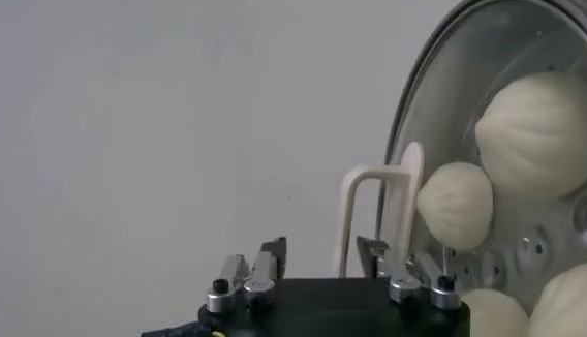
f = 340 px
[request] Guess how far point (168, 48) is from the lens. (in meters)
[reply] approx. 0.53 meters
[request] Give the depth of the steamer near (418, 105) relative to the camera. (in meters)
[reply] approx. 0.30 meters
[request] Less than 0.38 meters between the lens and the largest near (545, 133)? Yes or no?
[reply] yes
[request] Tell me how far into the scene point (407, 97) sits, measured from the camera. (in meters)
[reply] approx. 0.31 meters
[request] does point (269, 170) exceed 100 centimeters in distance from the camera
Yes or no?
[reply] no
